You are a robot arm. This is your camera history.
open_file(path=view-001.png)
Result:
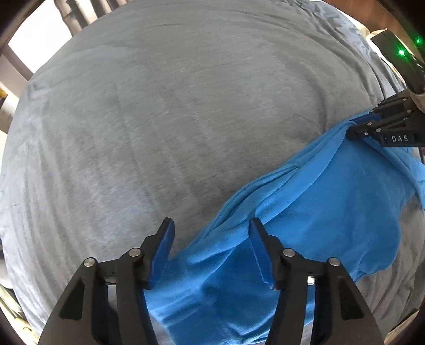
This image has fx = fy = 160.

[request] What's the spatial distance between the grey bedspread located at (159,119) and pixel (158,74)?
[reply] 8.5 centimeters
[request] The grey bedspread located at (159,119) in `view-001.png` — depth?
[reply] 16.5 centimeters
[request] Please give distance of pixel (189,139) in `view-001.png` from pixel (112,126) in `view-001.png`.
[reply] 10.4 centimeters
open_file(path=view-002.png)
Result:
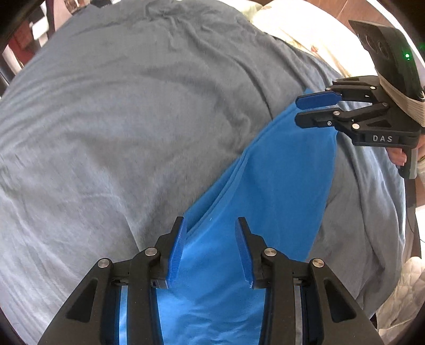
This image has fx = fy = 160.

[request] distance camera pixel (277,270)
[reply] 6.2 centimeters
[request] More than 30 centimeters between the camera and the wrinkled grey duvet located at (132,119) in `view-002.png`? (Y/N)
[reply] N
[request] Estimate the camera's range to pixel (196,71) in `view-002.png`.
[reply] 22.1 centimeters
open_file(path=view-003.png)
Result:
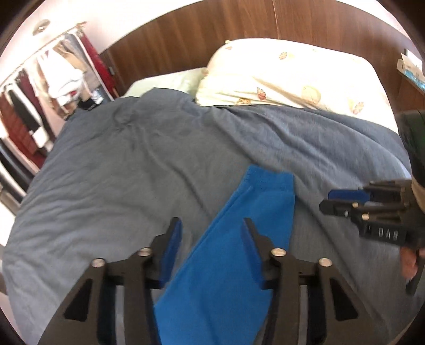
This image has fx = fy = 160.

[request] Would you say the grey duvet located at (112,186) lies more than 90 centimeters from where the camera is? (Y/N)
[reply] N
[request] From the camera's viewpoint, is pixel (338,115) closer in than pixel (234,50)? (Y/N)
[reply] Y
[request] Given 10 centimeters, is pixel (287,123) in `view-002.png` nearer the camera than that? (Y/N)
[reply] N
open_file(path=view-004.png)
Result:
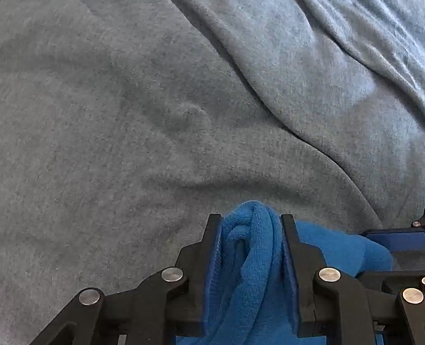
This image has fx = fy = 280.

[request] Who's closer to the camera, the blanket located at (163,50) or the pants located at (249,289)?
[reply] The pants
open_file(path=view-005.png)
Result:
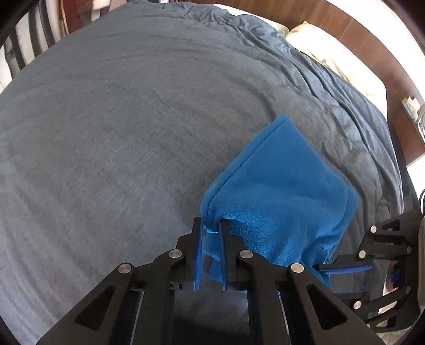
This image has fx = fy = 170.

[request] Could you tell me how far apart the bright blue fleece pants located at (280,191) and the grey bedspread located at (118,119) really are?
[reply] 25.8 centimeters
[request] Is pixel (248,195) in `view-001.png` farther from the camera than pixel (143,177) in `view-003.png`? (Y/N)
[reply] N
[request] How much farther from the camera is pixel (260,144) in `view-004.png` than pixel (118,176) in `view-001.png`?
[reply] 4.0 centimeters
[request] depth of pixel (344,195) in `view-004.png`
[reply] 18.8 centimeters
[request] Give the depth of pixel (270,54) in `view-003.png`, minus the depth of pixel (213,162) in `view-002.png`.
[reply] 16.3 centimeters
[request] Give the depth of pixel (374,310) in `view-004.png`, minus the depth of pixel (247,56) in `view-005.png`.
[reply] -34.1 centimeters
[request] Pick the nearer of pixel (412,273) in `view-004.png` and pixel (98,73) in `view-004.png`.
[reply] Pixel (412,273) in `view-004.png`
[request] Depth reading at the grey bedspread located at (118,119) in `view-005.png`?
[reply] 23.2 centimeters
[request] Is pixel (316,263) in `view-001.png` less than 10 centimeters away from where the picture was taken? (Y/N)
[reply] Y
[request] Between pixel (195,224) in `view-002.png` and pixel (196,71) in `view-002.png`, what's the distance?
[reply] 22.7 centimeters
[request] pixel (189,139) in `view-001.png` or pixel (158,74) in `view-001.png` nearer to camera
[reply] Pixel (189,139) in `view-001.png`
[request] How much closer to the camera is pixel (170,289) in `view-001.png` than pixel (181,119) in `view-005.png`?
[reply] 15.3 centimeters
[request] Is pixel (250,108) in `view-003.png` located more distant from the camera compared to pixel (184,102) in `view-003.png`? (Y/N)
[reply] N
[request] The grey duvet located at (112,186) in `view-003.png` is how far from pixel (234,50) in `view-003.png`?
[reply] 55.6 centimeters
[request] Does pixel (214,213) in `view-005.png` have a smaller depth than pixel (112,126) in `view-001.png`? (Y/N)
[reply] Y
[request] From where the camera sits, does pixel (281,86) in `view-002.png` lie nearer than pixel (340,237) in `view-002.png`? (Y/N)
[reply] N
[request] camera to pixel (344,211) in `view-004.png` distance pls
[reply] 18.6 centimeters
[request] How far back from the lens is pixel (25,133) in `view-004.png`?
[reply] 16.4 centimeters
